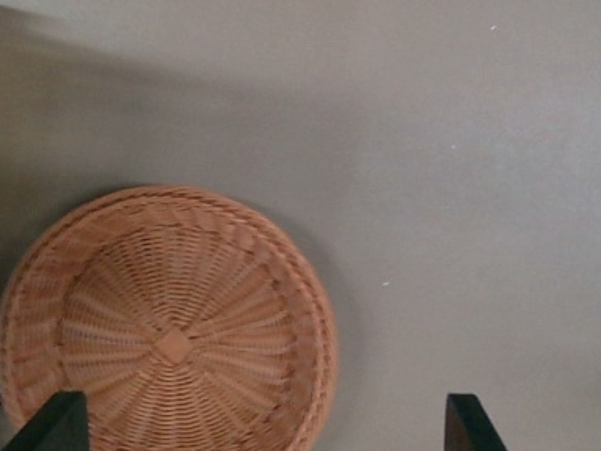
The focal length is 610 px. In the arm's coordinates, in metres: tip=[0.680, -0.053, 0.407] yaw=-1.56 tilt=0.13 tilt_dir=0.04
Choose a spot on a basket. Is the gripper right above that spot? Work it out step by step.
Basket: at (167, 302)
Going straight down, the gripper lands at: (301, 256)
Gap right in the image ≈ -0.126 m
Gap up in the image ≈ -0.047 m
Image right, in the arm's axes = (cos(yaw), sin(yaw)) = (cos(-1.56), sin(-1.56)) = (0.011, -1.000)
Image up, in the arm's axes = (-sin(yaw), cos(yaw)) = (1.000, 0.011)
Move = gap right × image right + gap up × image up = -0.126 × (0.011, -1.000) + (-0.047) × (1.000, 0.011) = (-0.048, 0.125) m
Goal = tip + move = (0.680, -0.053) + (-0.048, 0.125) = (0.632, 0.072) m
Length of the move = √((-0.048)² + 0.125²) = 0.134 m
Lined up (within 0.02 m)? 0.134 ≥ 0.02, so no
